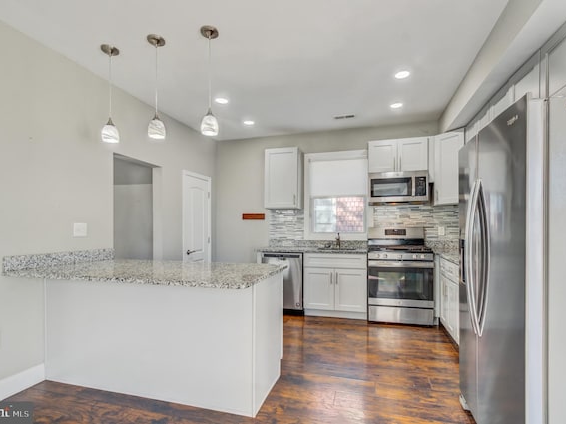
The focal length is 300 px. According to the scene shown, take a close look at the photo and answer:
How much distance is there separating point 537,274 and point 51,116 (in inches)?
131

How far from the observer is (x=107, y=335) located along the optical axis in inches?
87.2

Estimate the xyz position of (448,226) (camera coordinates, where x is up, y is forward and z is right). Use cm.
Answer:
(-20, 399, 223)

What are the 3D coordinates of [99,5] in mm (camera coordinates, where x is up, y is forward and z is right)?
(1328, 1917, -1180)

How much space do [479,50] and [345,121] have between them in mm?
1858

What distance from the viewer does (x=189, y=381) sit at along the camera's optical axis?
6.73 feet

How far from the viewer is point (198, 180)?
4499 millimetres

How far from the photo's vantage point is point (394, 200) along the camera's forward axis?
394cm

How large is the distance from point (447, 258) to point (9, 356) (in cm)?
393

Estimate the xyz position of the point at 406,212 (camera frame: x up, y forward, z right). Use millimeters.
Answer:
(-1, 4211, 1756)

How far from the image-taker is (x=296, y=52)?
244cm

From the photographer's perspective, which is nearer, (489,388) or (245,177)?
(489,388)

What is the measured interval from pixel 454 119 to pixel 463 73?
0.61 metres

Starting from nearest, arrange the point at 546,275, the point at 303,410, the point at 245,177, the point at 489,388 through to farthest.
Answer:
the point at 546,275
the point at 489,388
the point at 303,410
the point at 245,177

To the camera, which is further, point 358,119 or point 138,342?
point 358,119

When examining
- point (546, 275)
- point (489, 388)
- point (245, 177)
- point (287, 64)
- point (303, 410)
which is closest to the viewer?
point (546, 275)

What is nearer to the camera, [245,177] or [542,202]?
[542,202]

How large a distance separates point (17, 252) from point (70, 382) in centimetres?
107

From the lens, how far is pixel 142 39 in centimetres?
227

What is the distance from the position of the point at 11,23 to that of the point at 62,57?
396 millimetres

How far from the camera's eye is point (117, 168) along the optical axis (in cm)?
446

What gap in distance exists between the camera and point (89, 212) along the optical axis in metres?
2.76

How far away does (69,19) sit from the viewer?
2.07m
